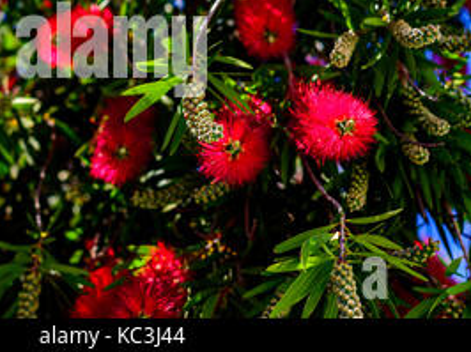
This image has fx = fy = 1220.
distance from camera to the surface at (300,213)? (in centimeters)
~109.3 centimeters
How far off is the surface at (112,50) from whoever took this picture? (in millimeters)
~1115 millimeters
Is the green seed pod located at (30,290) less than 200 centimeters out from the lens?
yes
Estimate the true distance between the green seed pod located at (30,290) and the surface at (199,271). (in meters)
~0.149 meters
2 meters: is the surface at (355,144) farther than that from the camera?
no
